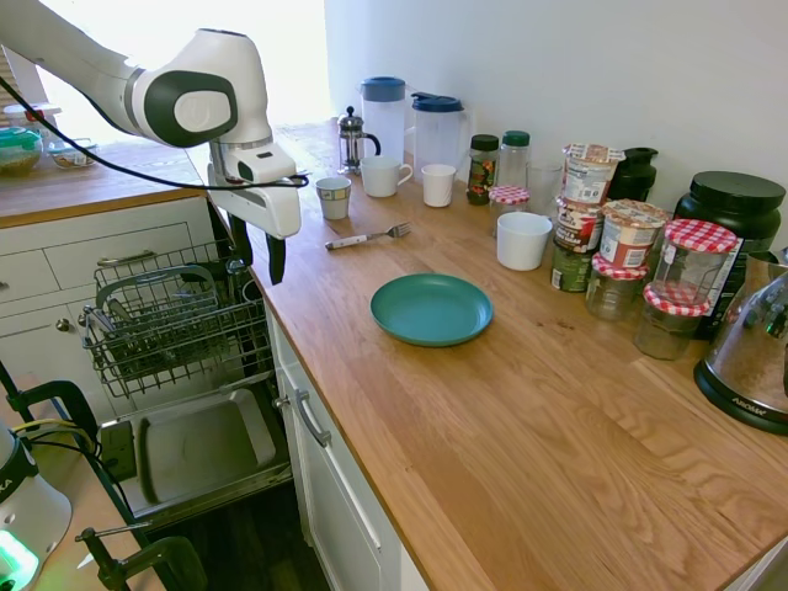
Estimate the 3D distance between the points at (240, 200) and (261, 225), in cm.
5.7
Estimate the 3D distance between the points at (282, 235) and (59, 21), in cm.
33.4
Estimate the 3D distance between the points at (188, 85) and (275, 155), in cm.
14.1
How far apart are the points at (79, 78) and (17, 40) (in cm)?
7.0
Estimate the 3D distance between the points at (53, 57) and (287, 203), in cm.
29.7
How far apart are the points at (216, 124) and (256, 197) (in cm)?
11.8
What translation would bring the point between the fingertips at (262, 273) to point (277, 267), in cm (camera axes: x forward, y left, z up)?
-5.0, -3.6, 0.7
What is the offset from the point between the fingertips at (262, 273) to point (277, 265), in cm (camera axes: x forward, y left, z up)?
-5.3, -3.7, 1.1
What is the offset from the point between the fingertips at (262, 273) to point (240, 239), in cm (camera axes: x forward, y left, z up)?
-0.8, 3.4, 5.5
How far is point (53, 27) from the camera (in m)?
0.52
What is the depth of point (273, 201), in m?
0.63
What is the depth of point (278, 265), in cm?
73.1
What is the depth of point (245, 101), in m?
0.61
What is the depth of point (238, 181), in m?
0.67
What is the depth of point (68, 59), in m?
0.54
